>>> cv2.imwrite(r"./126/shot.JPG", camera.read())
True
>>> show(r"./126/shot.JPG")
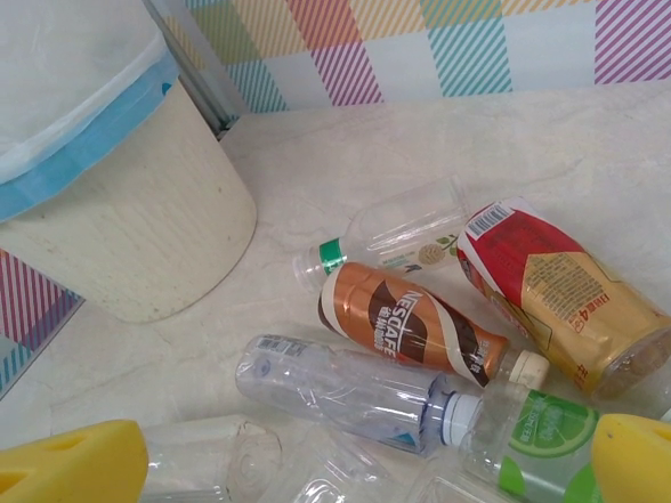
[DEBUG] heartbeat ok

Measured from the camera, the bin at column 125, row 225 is 39.4 cm away.
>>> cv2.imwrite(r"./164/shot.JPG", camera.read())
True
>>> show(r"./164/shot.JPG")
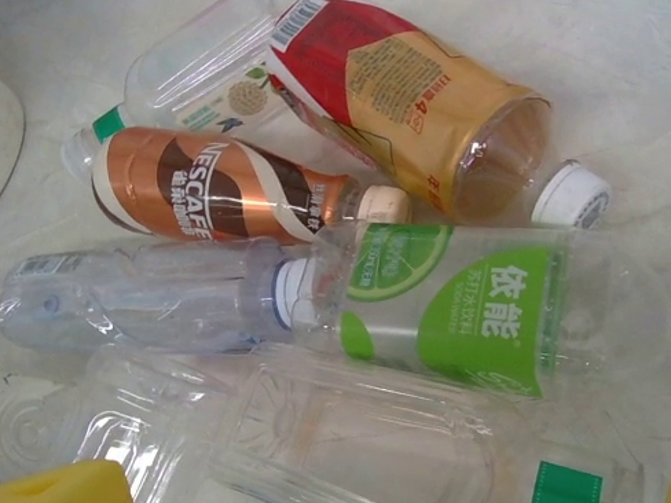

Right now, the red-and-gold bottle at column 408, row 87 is 17.6 cm from the gripper tips.
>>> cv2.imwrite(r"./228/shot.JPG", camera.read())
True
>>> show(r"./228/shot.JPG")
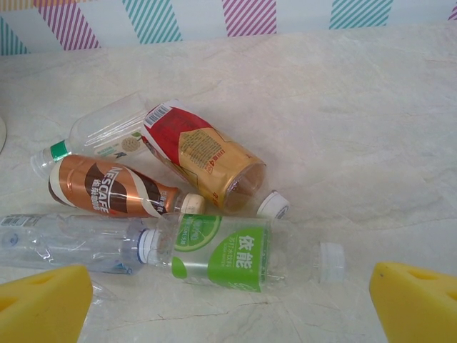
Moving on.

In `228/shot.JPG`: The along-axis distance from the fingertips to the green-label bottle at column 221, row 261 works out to 9.9 cm.
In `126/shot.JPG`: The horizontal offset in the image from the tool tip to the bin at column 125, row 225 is 21.0 cm left.
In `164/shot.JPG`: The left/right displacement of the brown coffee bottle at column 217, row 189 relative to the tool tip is 8.3 cm left.
